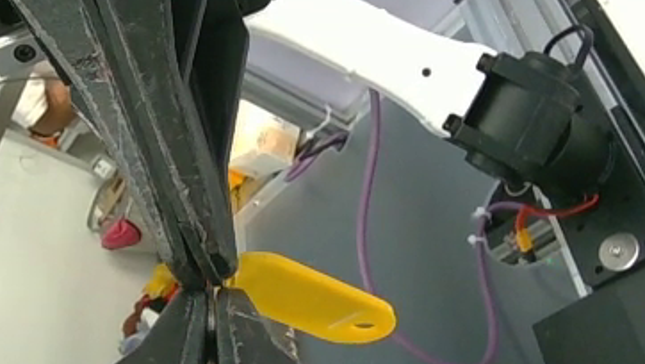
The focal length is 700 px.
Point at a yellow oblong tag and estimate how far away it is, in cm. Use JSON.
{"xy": [293, 293], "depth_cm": 15.1}
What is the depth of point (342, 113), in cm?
86.8
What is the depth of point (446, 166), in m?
0.705
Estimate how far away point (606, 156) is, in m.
0.525
